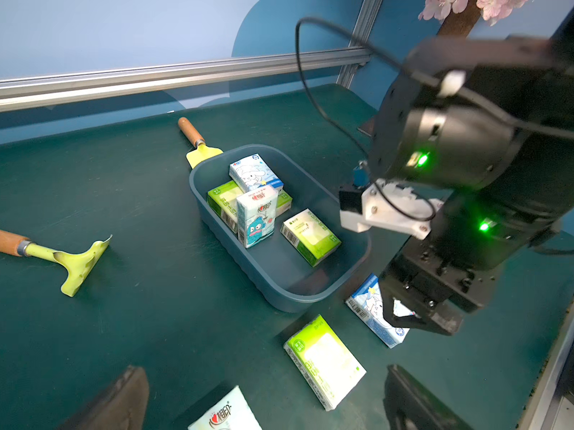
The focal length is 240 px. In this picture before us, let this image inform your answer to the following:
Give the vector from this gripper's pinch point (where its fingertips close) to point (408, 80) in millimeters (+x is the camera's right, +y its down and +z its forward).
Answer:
(72, -123, 48)

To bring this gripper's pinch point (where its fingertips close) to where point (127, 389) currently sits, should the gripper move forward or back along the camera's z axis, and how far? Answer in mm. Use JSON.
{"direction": "back", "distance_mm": 21}

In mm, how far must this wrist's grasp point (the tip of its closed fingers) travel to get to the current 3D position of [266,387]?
185

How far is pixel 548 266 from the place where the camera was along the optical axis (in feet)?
1.499

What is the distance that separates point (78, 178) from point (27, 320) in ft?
0.657

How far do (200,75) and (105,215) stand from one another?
30.9 centimetres

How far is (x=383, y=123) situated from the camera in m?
0.162

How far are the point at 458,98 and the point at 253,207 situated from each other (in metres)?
0.206

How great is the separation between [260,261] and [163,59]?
40.5 cm

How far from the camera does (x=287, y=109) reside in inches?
23.58

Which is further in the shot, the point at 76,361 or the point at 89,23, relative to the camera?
the point at 89,23

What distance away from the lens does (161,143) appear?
0.428m

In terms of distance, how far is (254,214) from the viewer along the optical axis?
29.4 cm

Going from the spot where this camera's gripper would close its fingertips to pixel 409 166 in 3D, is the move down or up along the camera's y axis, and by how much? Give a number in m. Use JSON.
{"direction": "up", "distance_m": 0.081}

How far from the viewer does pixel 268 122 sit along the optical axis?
0.546 meters

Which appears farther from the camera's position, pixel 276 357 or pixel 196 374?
pixel 276 357

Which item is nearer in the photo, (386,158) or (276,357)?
(386,158)

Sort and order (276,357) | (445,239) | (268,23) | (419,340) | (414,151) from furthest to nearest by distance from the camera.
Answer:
1. (268,23)
2. (419,340)
3. (276,357)
4. (445,239)
5. (414,151)

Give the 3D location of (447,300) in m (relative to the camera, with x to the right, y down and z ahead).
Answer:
(0.133, 0.068, 0.211)

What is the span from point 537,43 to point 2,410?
42.6 cm

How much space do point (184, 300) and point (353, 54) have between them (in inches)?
28.28

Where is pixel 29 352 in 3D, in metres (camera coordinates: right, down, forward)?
(-0.251, 0.125, 0.205)

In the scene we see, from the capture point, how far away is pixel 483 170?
0.135m

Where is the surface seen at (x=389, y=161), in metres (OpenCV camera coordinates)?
(0.058, -0.028, 0.148)

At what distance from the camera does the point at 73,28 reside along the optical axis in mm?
352

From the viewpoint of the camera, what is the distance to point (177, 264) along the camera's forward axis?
0.967ft

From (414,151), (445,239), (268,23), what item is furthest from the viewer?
(268,23)
